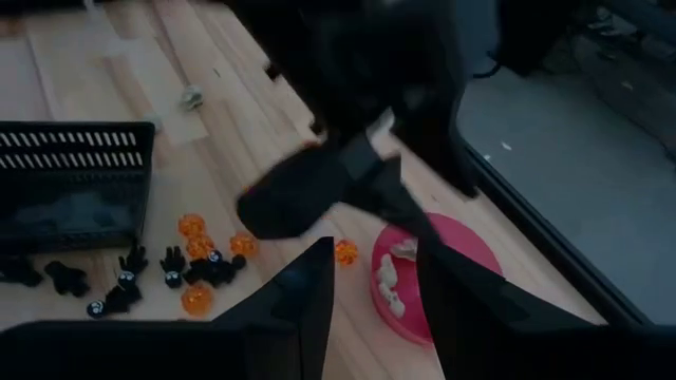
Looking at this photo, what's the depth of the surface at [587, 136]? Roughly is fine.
199 centimetres
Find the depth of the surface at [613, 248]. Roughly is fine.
152 centimetres
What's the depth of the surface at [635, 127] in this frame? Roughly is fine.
215 centimetres
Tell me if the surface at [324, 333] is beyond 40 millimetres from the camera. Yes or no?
yes
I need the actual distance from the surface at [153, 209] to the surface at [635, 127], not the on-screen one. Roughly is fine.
277 centimetres
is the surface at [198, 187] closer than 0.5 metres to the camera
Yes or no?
yes
